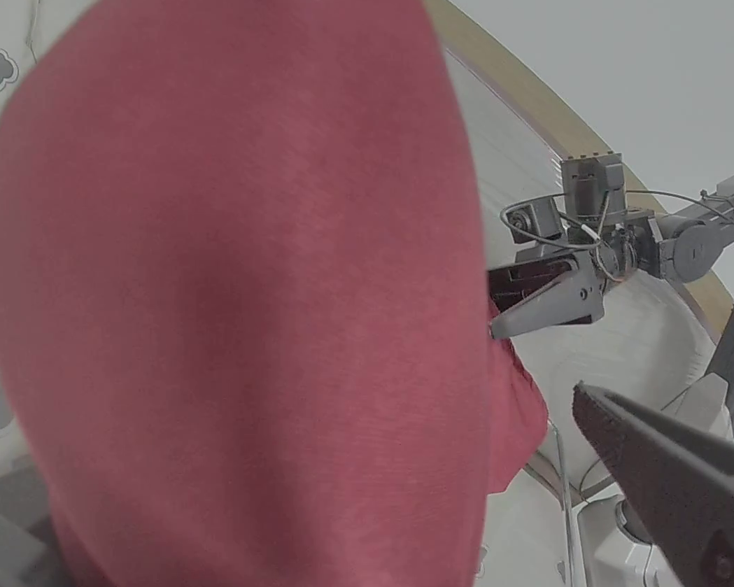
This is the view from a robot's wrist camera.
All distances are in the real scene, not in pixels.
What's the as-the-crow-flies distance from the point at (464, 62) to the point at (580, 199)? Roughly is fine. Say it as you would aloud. Two hundred seventy-two millimetres
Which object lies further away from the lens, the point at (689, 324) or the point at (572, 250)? The point at (689, 324)
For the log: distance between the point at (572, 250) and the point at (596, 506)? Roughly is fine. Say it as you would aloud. Four hundred seventy-six millimetres
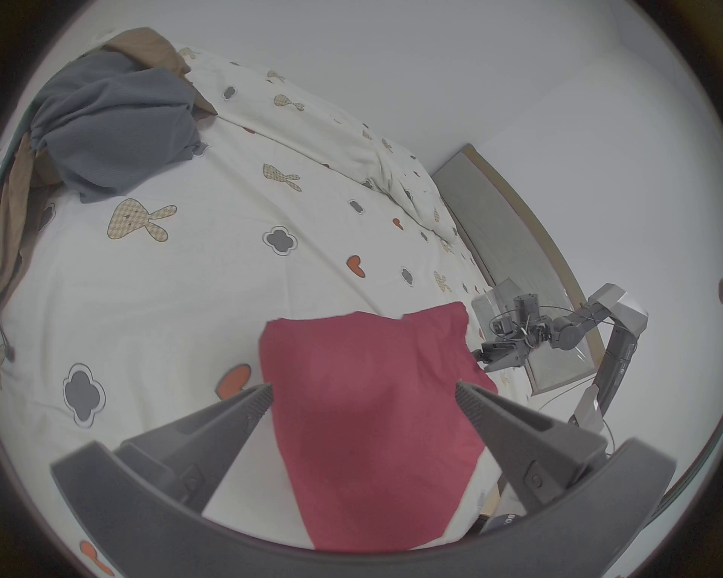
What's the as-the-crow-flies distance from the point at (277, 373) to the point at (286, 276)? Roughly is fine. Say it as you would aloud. One hundred twenty-seven millimetres
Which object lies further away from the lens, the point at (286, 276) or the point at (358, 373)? The point at (286, 276)
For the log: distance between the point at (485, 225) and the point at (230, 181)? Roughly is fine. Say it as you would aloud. One thousand one hundred forty-six millimetres
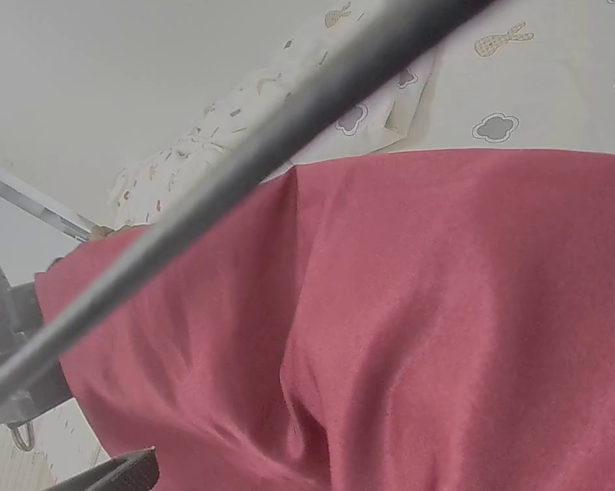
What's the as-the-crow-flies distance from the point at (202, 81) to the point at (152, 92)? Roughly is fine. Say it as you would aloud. Two hundred forty-eight millimetres
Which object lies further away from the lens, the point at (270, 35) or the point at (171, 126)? The point at (171, 126)
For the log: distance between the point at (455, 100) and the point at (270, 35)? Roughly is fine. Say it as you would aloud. Seven hundred eighty-two millimetres
